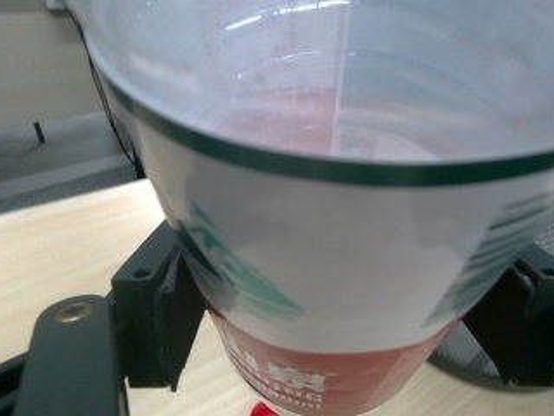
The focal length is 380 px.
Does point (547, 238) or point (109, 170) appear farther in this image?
point (109, 170)

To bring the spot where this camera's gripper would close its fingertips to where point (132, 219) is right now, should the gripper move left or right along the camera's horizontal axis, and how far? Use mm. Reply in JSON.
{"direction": "left", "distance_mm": 149}

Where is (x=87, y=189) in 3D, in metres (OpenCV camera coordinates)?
(-0.680, -0.065, 1.365)

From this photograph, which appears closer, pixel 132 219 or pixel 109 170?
pixel 132 219

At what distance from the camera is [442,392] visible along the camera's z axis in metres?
0.246

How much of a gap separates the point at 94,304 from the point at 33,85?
1.390 meters

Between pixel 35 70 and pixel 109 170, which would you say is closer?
pixel 35 70

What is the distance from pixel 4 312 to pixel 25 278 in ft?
0.102

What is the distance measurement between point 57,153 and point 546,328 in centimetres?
173.8

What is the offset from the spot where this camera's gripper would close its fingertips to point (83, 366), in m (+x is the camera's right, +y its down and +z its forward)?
(-0.042, 0.016, -0.058)

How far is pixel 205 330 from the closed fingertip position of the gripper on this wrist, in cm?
18.9

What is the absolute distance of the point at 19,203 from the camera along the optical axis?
4.191ft

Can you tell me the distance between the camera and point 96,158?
59.74 inches

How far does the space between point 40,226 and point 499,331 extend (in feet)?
1.193

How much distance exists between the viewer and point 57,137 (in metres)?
1.611

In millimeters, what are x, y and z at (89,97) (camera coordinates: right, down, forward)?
(-632, -371, 1277)

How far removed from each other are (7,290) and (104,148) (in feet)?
4.702

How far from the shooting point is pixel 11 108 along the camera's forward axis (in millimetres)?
1189

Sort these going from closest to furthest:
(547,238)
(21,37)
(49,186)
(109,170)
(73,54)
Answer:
(547,238) → (21,37) → (73,54) → (49,186) → (109,170)

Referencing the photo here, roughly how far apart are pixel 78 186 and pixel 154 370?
1476 mm

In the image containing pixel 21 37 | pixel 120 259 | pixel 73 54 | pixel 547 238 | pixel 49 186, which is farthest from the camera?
pixel 49 186

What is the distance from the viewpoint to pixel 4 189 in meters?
1.327

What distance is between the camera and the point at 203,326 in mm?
272

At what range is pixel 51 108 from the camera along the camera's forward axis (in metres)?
1.242

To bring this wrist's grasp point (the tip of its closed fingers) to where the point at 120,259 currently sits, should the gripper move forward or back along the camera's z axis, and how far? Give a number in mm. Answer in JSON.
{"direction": "forward", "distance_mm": 203}

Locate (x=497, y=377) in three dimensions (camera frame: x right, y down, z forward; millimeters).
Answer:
(149, 114, 246)

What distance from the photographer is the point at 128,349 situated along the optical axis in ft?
0.234
